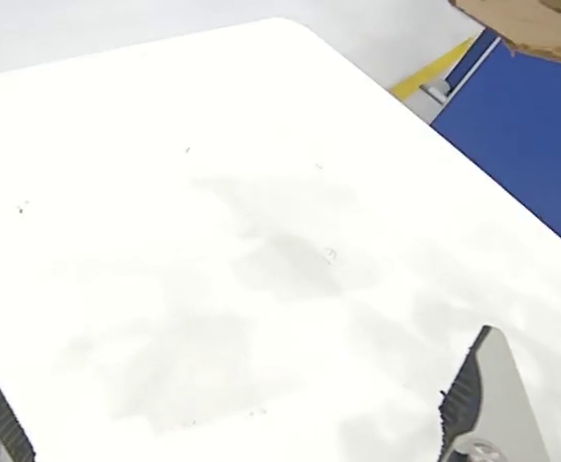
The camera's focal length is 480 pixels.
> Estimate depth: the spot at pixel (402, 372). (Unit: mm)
403 mm.
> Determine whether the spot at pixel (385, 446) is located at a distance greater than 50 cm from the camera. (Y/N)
N
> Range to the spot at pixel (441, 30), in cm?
410.4 cm.
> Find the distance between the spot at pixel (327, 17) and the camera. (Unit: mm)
Roughly 3126 mm.
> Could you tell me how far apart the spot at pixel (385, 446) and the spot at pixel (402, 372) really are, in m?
Roughly 0.077 m.
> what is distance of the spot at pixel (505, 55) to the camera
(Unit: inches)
The depth is 45.7 in.
